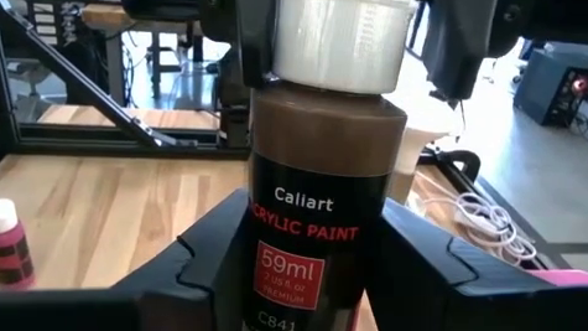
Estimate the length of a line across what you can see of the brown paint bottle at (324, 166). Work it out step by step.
True span ≈ 2.8 cm
Edge pixels: (250, 162), (390, 171)
Span in pixels = √((390 − 250)² + (171 − 162)²) = 140 px
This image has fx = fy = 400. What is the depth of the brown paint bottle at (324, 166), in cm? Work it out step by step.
Depth = focal length × true span ÷ span in pixels = 400 × 2.8 ÷ 140 = 8.0 cm
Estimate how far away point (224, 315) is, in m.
0.067
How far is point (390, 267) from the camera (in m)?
0.084
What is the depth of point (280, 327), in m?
0.085
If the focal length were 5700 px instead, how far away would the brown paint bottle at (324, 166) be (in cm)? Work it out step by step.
Depth = focal length × true span ÷ span in pixels = 5700 × 2.8 ÷ 140 = 114.0 cm
